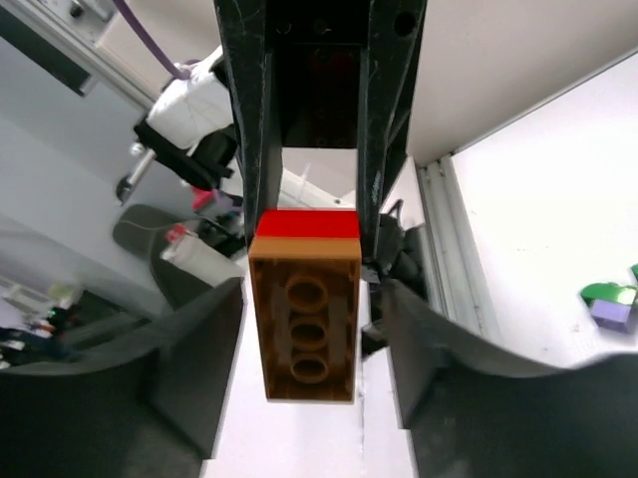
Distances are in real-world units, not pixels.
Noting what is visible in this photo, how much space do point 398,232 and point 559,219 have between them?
0.22 m

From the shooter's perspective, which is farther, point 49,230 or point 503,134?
point 49,230

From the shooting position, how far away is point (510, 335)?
1.578ft

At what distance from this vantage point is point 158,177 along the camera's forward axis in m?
2.70

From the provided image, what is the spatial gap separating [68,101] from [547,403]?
2845 mm

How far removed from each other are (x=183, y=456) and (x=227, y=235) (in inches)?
108.70

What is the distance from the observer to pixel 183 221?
2.87 meters

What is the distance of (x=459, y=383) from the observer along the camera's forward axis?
0.207 ft

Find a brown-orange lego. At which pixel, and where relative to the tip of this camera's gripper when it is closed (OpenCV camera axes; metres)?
(304, 319), offset (-0.001, 0.006, -0.030)

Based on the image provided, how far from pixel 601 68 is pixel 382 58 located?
677 millimetres

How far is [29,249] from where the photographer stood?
7.907ft

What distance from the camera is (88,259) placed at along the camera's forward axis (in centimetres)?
249.8

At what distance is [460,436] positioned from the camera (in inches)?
2.50

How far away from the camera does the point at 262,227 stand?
120mm

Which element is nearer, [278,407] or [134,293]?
[278,407]

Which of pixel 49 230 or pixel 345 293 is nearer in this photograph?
pixel 345 293

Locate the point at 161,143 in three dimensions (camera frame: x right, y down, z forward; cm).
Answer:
(-19.0, -10.6, 44.7)

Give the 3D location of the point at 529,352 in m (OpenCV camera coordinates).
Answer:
(0.237, 0.136, 0.455)
